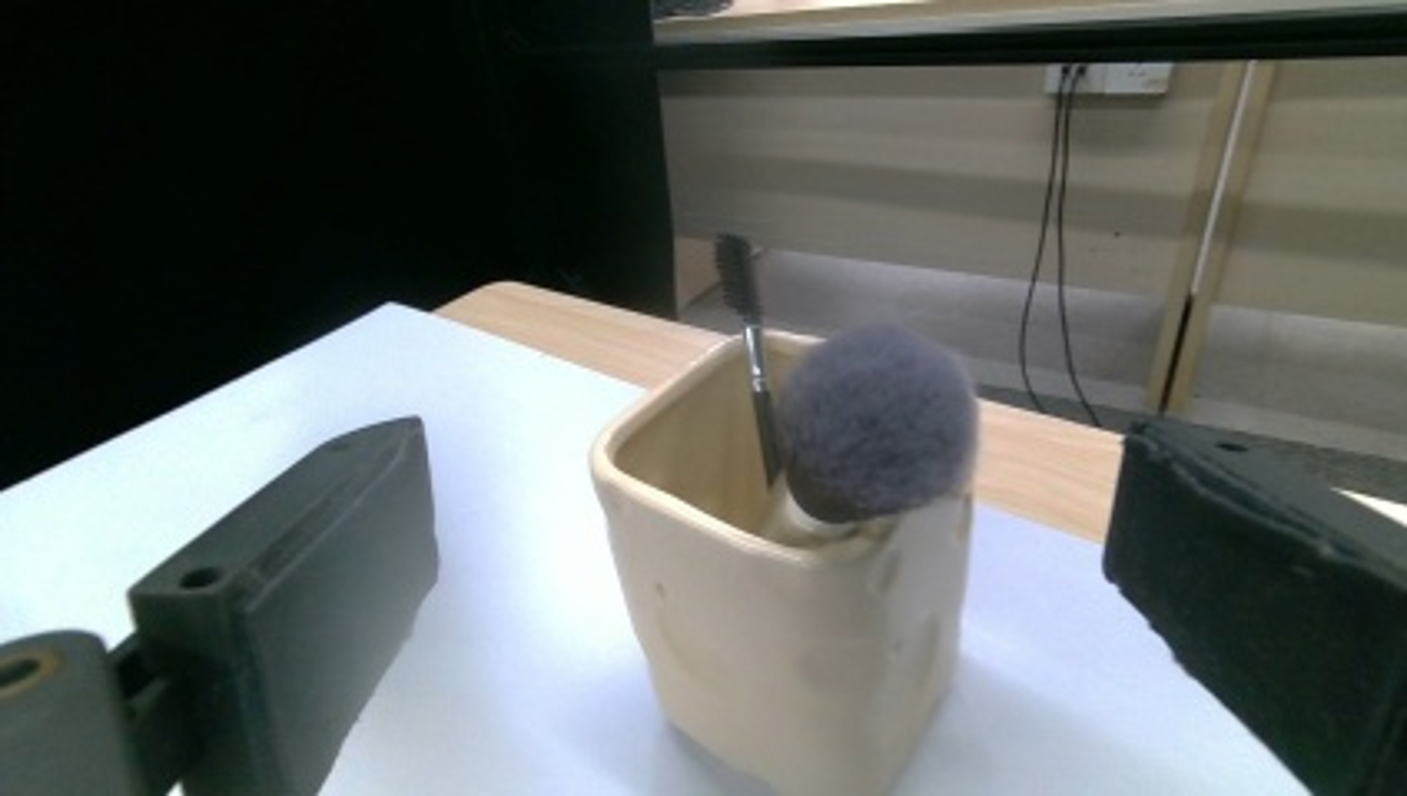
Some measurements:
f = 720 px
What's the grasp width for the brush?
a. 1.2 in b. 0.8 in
a.

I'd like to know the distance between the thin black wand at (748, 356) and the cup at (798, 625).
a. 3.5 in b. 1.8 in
a.

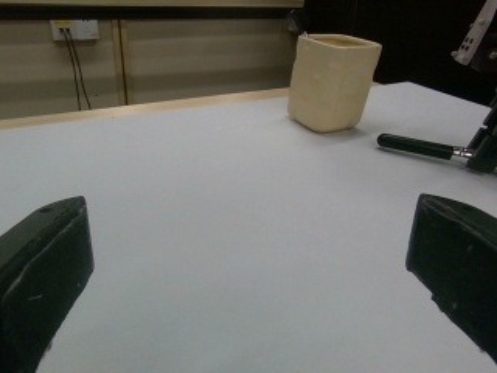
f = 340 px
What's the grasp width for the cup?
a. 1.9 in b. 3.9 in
b.

